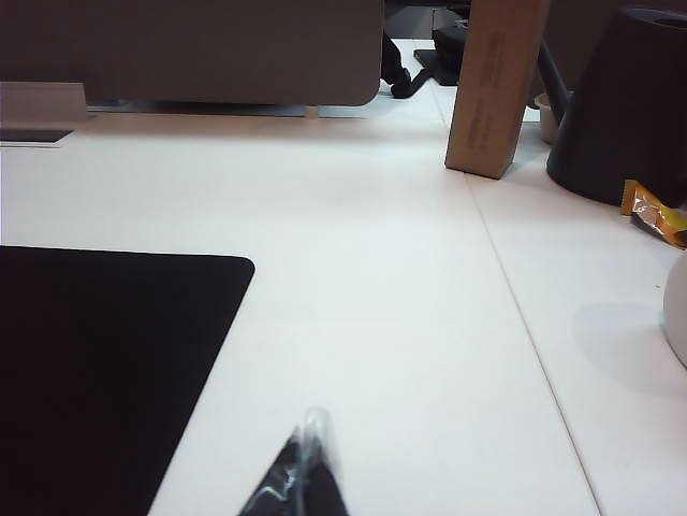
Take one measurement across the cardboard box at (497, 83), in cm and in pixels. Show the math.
Physical span ≈ 7.2 cm
Edge pixels: (460, 75), (528, 90)
Span in the image = √((528 - 460)² + (90 - 75)²) = 70 px
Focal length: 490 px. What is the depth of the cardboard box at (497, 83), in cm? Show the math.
Depth = focal length × physical span / span in the image = 490 × 7.2 / 70 = 50.4 cm
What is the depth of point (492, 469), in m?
0.25
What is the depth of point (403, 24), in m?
3.35
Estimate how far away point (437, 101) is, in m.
0.84
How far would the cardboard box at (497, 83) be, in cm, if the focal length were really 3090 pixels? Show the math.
Depth = focal length × physical span / span in the image = 3090 × 7.2 / 70 = 317.8 cm
